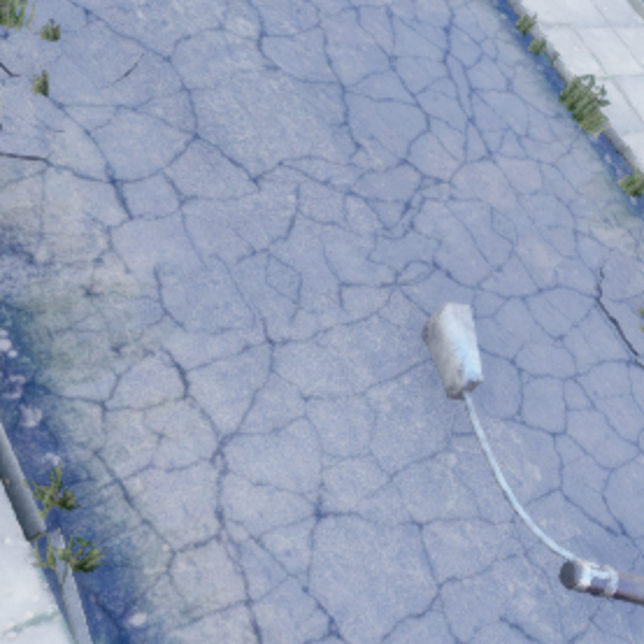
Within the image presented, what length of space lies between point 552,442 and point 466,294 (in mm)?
1776

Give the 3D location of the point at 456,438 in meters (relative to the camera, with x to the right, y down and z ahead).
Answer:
(1.24, 1.11, 6.78)

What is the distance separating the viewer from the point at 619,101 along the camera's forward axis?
456 inches

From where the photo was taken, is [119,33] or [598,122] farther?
[598,122]

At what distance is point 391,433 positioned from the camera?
21.4 feet

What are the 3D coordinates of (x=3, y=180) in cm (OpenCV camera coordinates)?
(-262, -110, 637)

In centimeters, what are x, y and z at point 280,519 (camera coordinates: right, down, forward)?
(-33, 156, 560)

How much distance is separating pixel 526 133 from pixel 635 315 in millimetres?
2759

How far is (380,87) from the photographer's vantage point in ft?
30.5

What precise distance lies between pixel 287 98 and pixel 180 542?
5.14 meters

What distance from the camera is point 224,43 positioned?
336 inches

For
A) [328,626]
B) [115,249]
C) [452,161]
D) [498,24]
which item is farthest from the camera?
[498,24]

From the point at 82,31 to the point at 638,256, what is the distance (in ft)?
22.3

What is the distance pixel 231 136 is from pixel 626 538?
5506 mm

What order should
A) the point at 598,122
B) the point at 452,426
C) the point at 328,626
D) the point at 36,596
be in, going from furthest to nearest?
the point at 598,122 > the point at 452,426 > the point at 328,626 > the point at 36,596

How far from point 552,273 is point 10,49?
592 cm

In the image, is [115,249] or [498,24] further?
[498,24]

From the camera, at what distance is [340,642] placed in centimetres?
521

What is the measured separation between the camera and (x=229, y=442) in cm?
581

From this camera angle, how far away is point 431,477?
6413 millimetres

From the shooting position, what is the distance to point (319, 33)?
9362 millimetres

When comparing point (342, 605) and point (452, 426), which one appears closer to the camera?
point (342, 605)

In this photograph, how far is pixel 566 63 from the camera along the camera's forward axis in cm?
1117
